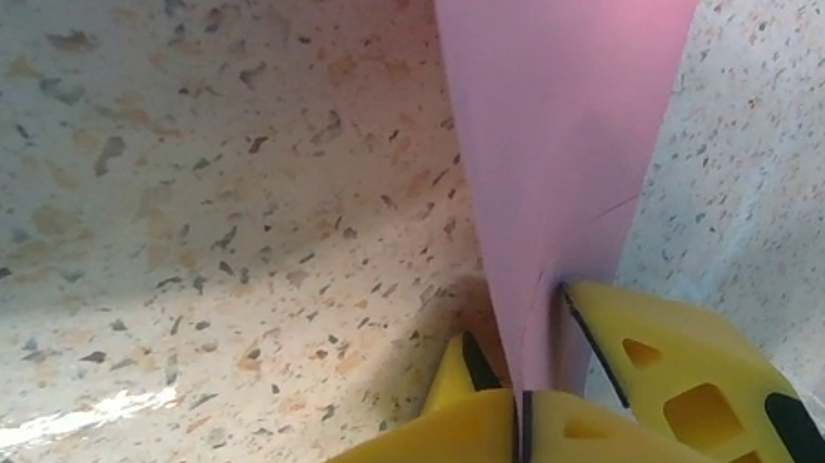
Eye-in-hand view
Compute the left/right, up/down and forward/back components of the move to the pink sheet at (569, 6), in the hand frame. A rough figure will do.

1 cm right; 4 cm up; 5 cm forward

